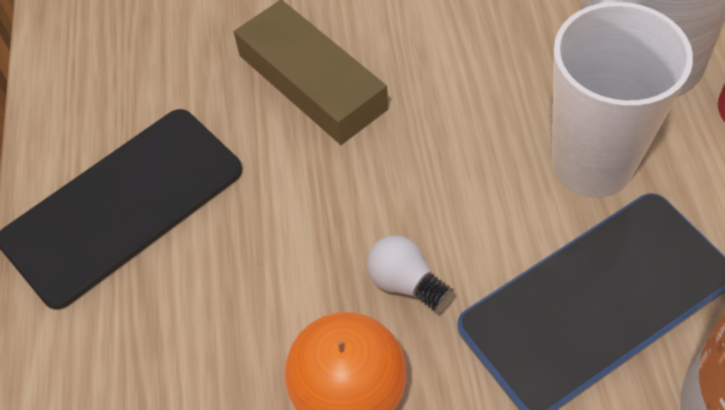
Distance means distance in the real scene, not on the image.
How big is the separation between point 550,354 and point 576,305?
1.35 inches

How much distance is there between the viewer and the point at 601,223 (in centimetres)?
55.4

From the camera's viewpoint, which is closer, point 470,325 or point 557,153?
point 470,325

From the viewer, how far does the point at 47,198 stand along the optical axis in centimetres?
58.4

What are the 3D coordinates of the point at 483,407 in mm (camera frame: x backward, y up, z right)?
(-507, -109, 65)

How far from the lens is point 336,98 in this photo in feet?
1.945

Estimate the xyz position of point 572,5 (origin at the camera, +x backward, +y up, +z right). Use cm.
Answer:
(-65.8, 13.9, 14.6)

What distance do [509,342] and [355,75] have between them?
198 millimetres

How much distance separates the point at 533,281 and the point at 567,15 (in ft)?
0.703

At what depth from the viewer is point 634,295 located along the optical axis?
0.528 meters

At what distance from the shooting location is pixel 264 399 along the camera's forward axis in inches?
20.30

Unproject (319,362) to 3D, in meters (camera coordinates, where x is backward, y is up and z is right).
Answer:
(-0.465, -0.078, -0.021)

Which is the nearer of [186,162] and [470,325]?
[470,325]

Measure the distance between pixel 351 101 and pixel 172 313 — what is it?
170 millimetres

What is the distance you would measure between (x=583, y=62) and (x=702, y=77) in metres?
0.119

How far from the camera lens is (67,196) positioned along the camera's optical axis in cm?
58.4

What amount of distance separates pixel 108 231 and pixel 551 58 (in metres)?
0.309

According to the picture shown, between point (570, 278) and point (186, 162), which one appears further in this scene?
point (186, 162)

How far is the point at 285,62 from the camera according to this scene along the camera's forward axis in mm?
611

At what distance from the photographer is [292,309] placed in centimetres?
54.4

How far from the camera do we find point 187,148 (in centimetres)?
59.9
